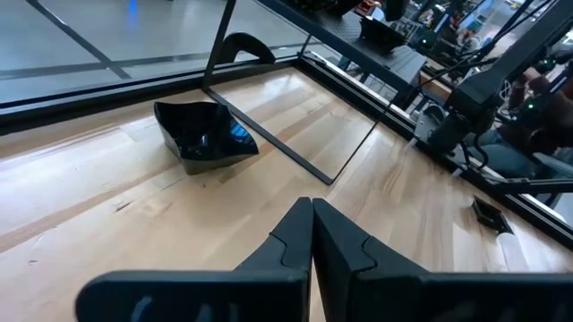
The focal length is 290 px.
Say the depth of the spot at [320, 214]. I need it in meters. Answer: Estimated at 0.089 meters.
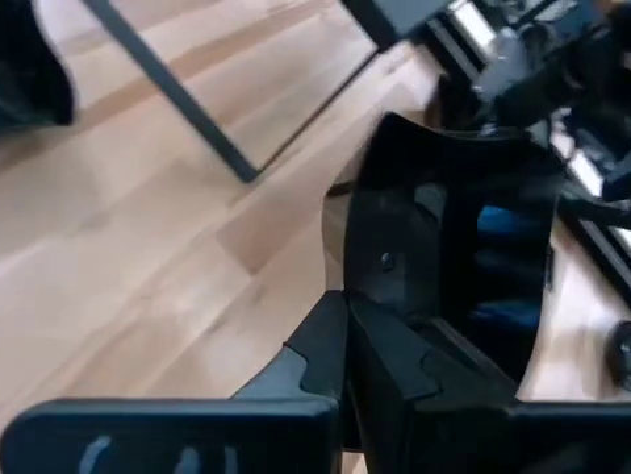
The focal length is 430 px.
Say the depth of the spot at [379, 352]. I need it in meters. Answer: Estimated at 0.074 meters.
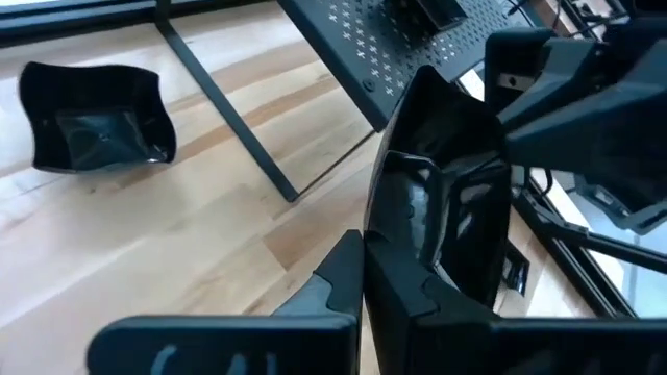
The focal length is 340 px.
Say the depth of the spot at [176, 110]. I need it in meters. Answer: Estimated at 0.311 meters.
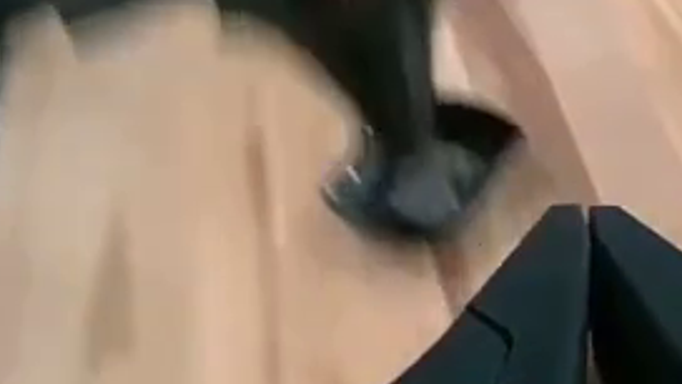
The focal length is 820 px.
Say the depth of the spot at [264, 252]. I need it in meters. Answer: Estimated at 0.472 meters.
